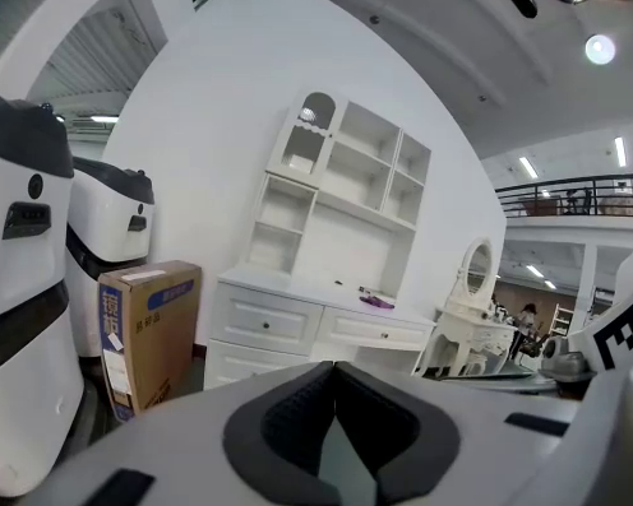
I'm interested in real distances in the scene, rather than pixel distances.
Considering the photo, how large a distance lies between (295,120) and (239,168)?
17.57 inches

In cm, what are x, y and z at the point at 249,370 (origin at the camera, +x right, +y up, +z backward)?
(-26.5, -44.5, -64.6)

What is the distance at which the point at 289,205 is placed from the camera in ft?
4.025

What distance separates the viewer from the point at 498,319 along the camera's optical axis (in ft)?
4.614

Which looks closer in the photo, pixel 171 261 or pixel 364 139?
pixel 171 261

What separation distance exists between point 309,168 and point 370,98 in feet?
3.145

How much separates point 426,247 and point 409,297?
453mm

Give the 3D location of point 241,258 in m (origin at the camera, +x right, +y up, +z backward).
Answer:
(-0.392, -0.023, -0.984)

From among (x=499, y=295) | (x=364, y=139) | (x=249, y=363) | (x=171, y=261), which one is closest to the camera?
(x=249, y=363)

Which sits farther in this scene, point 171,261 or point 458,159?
point 458,159

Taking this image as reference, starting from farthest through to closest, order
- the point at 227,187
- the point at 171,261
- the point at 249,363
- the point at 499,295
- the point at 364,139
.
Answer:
the point at 499,295 → the point at 364,139 → the point at 227,187 → the point at 171,261 → the point at 249,363

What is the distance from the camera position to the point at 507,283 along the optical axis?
4.353m

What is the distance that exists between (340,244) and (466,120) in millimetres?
4673

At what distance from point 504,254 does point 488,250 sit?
3.720m

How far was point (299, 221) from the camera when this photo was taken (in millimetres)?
1243

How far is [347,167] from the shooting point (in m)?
1.293

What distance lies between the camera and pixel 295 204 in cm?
123.4

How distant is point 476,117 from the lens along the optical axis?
293.6cm

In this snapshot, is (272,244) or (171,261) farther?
(272,244)

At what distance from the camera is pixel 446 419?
4.1 centimetres

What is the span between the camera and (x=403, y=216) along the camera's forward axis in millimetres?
1318

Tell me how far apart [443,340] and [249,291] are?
1.884 metres

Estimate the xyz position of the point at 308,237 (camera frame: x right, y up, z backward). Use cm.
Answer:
(-5.5, 10.1, -126.8)
